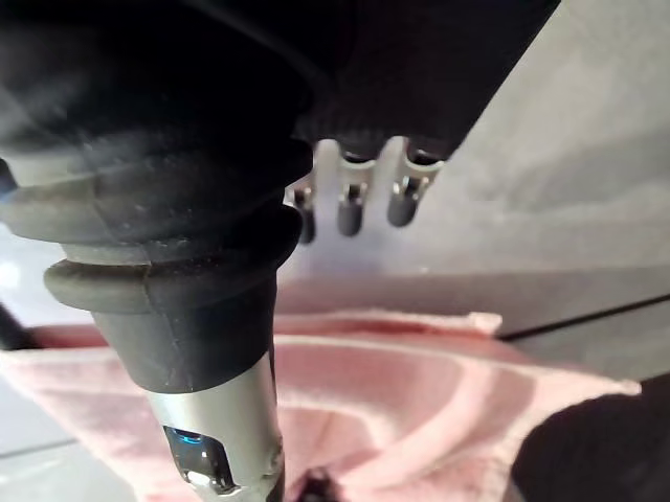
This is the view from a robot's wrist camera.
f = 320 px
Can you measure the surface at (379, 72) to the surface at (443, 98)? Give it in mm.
24
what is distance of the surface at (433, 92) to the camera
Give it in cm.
8.5
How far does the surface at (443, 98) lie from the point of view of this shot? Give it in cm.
8.7
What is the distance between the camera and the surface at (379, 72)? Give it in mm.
73
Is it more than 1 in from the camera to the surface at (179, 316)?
Yes.
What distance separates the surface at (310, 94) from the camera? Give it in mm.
65
